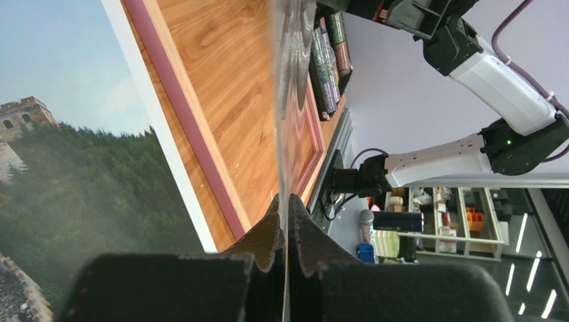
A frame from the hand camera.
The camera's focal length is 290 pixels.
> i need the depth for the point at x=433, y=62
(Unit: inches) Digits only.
16.7
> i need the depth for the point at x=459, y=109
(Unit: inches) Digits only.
32.5
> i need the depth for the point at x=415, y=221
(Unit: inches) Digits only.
38.9
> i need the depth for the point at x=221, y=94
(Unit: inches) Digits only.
13.8
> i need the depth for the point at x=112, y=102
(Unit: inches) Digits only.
8.7
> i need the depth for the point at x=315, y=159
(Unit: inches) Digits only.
24.6
